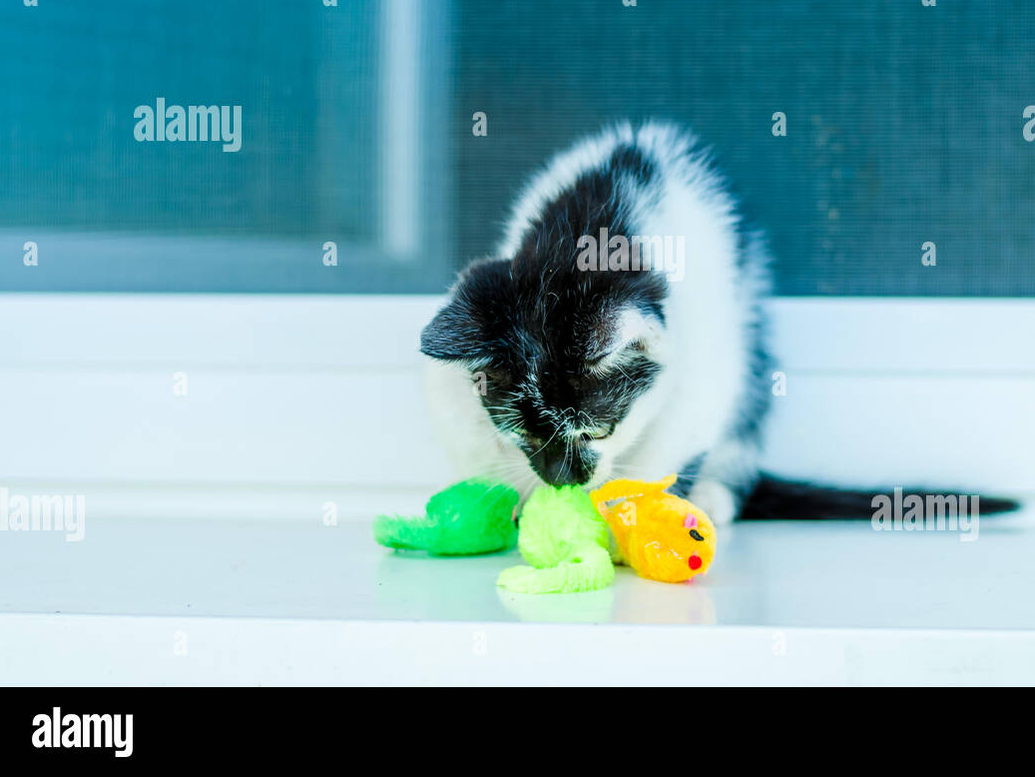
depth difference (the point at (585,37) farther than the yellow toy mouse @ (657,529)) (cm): 11.7
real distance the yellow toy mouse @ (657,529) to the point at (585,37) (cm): 20.8
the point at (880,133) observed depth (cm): 48.7
